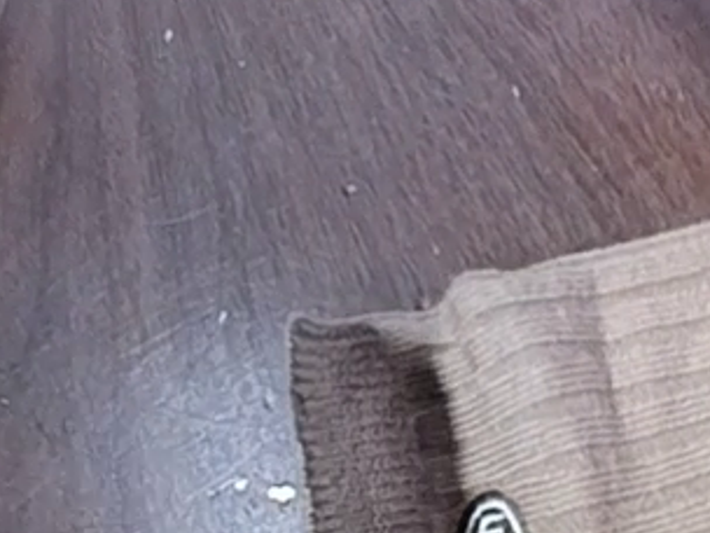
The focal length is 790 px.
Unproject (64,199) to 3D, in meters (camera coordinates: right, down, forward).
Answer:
(-0.061, -0.014, 0.158)

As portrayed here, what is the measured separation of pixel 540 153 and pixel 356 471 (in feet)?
0.186

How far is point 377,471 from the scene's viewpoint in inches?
4.37

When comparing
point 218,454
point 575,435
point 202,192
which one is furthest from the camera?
point 202,192

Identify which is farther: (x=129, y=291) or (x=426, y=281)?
(x=129, y=291)

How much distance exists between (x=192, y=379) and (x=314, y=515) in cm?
3.4

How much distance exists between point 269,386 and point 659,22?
89 mm

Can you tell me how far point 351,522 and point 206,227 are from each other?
0.060 meters

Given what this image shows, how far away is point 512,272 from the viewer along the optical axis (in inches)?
4.57

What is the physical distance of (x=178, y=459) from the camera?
0.410 feet

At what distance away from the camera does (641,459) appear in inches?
3.90

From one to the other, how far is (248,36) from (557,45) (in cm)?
6.3

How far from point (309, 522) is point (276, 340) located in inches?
1.22

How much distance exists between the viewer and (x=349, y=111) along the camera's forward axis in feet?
0.457

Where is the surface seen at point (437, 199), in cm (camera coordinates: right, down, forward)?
(1.3, -1.1, 12.6)

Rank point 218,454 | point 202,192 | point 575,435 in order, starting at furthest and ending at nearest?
1. point 202,192
2. point 218,454
3. point 575,435

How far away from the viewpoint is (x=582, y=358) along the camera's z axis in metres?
0.106

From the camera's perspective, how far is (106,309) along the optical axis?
14.2 centimetres

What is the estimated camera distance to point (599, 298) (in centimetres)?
11.0

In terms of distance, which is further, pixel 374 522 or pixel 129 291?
pixel 129 291

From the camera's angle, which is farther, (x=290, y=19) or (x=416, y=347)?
(x=290, y=19)

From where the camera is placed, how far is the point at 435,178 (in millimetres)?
127

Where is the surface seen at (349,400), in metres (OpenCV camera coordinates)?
(-0.001, 0.020, 0.116)
